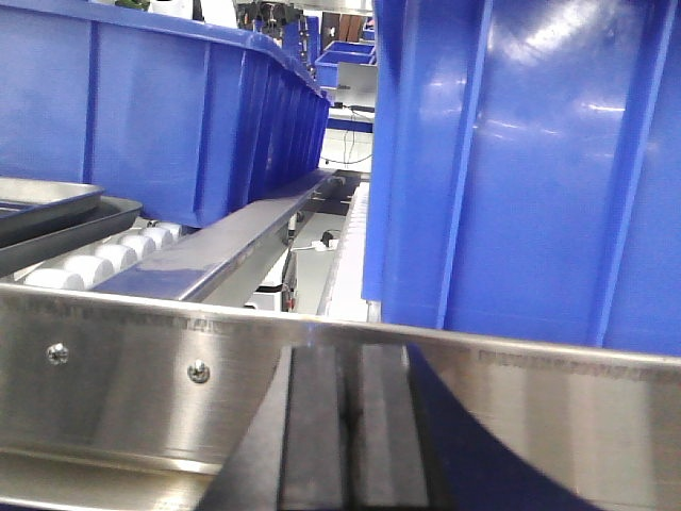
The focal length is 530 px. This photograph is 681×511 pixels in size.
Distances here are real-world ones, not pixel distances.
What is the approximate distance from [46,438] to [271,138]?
0.409m

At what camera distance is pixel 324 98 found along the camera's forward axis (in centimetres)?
85.7

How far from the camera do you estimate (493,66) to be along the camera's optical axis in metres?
0.192

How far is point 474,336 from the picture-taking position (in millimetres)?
214

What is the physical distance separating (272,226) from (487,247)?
0.298m

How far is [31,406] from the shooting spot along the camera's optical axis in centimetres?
21.1

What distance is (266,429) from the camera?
0.087 m

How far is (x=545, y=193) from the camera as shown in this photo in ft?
0.693

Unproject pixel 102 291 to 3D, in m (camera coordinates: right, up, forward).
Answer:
(-0.104, -0.023, 0.232)

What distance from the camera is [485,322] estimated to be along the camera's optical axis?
0.736 feet

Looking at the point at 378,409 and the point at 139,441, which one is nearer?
the point at 378,409

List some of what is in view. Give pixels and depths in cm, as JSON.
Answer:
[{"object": "blue bin", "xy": [161, 118], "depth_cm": 44.8}]

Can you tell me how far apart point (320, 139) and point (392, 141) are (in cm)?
80.1

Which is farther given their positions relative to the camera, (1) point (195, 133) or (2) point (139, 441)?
(1) point (195, 133)

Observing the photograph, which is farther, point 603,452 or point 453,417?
point 603,452

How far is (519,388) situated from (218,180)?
32.9cm

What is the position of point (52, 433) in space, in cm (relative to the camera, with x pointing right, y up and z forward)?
(-11.5, -7.9, 21.3)

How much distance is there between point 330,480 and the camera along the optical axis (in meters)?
0.075
